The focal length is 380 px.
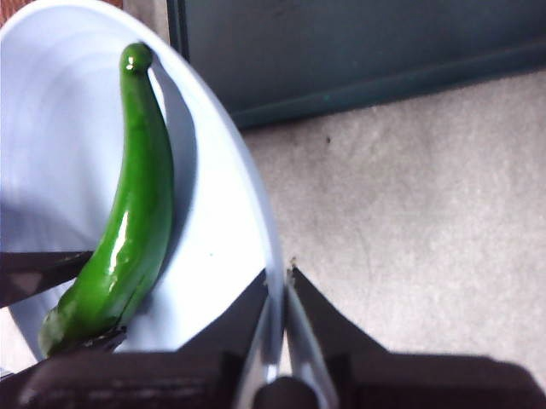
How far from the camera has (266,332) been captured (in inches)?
4.20

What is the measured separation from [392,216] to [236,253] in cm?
10.3

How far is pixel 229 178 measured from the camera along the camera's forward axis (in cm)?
14.4

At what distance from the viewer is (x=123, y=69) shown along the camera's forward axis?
13.7 centimetres

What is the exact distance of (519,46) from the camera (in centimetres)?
17.3

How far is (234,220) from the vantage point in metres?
0.148

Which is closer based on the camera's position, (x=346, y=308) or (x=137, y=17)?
(x=346, y=308)

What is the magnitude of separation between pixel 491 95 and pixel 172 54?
148mm

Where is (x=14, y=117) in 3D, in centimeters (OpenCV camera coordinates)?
(-13.1, -4.3, 19.1)

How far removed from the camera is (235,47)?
0.877ft

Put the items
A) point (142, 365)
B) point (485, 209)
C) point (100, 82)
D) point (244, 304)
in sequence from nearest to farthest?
point (142, 365), point (244, 304), point (100, 82), point (485, 209)

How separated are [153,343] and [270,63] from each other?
0.593 feet

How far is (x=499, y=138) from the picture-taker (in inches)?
7.21

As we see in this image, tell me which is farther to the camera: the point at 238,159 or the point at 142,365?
the point at 238,159

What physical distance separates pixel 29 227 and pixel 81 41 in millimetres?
112

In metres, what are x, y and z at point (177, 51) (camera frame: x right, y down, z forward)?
(-0.078, -0.116, 0.295)

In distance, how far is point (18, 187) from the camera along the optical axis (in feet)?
0.678

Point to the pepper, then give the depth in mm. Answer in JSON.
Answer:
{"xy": [136, 214], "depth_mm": 149}
